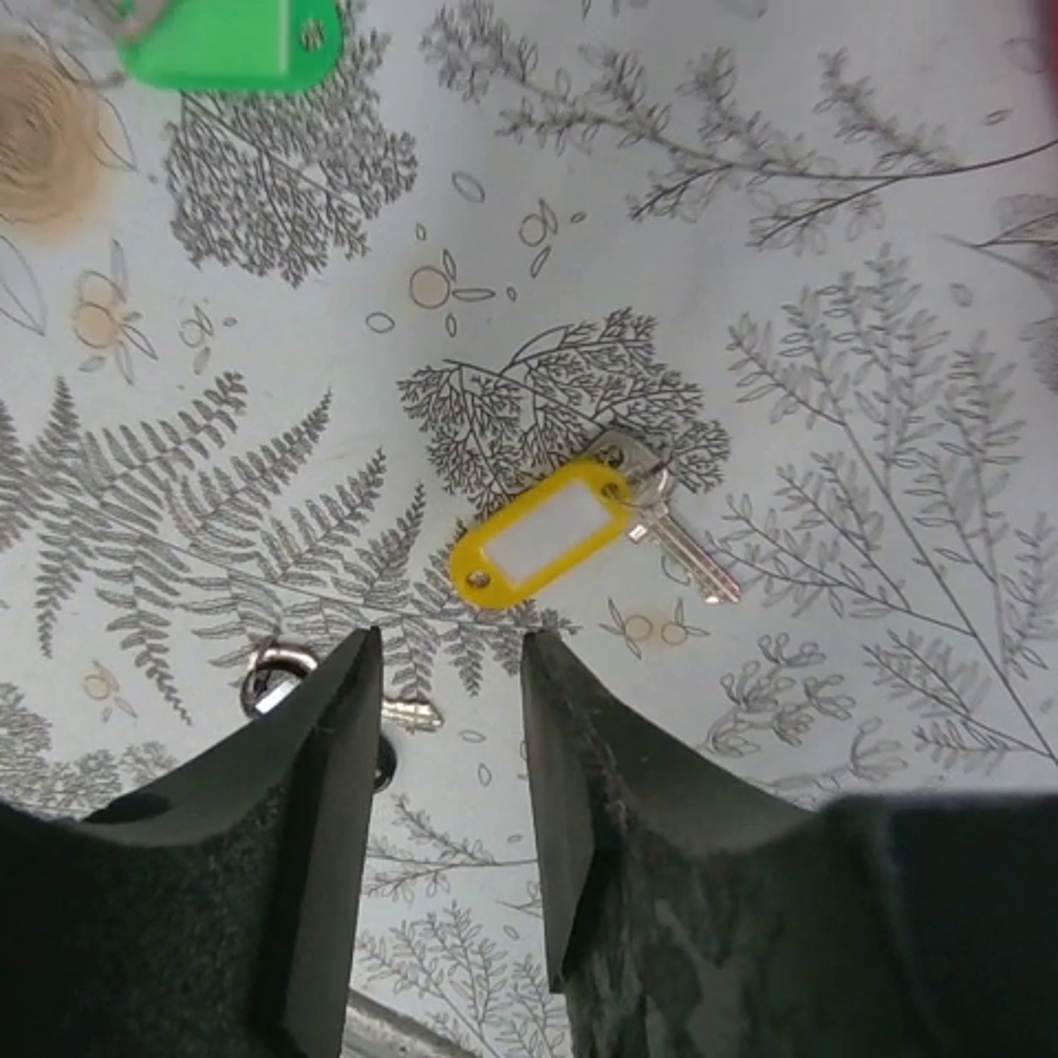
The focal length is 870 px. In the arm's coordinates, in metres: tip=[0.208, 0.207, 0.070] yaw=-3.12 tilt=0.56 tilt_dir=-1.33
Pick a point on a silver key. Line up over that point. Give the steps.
Silver key: pixel (618, 450)
Going straight down, the gripper lands at: (489, 535)
Offset right in the image ≈ 0.029 m
Offset up in the image ≈ 0.020 m
Image right, in the arm's axes = (cos(yaw), sin(yaw)) = (cos(-3.12), sin(-3.12)) = (-1.000, -0.022)
Image up, in the arm's axes = (-sin(yaw), cos(yaw)) = (0.022, -1.000)
Move = offset right · image right + offset up · image up = 0.029 · (-1.000, -0.022) + 0.020 · (0.022, -1.000) = (-0.029, -0.021) m
Goal = tip + move = (0.208, 0.207) + (-0.029, -0.021) = (0.179, 0.186) m
Distance to move = √((-0.029)² + (-0.021)²) = 0.036 m
Lined up already (within 0.02 m)? 0.036 ≥ 0.02, so no
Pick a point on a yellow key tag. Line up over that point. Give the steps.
Yellow key tag: pixel (574, 512)
Going straight down, the gripper lands at: (489, 535)
Offset right in the image ≈ 0.020 m
Offset up in the image ≈ 0.006 m
Image right, in the arm's axes = (cos(yaw), sin(yaw)) = (cos(-3.12), sin(-3.12)) = (-1.000, -0.022)
Image up, in the arm's axes = (-sin(yaw), cos(yaw)) = (0.022, -1.000)
Move = offset right · image right + offset up · image up = 0.020 · (-1.000, -0.022) + 0.006 · (0.022, -1.000) = (-0.020, -0.006) m
Goal = tip + move = (0.208, 0.207) + (-0.020, -0.006) = (0.188, 0.201) m
Distance to move = √((-0.020)² + (-0.006)²) = 0.021 m
Lined up already (within 0.02 m)? 0.021 ≥ 0.02, so no
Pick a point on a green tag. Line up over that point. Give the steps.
Green tag: pixel (212, 45)
Going straight down, the gripper lands at: (489, 535)
Offset right in the image ≈ -0.058 m
Offset up in the image ≈ 0.105 m
Image right, in the arm's axes = (cos(yaw), sin(yaw)) = (cos(-3.12), sin(-3.12)) = (-1.000, -0.022)
Image up, in the arm's axes = (-sin(yaw), cos(yaw)) = (0.022, -1.000)
Move = offset right · image right + offset up · image up = -0.058 · (-1.000, -0.022) + 0.105 · (0.022, -1.000) = (0.060, -0.104) m
Goal = tip + move = (0.208, 0.207) + (0.060, -0.104) = (0.268, 0.103) m
Distance to move = √(0.060² + (-0.104)²) = 0.120 m
Lined up already (within 0.02 m)? 0.120 ≥ 0.02, so no
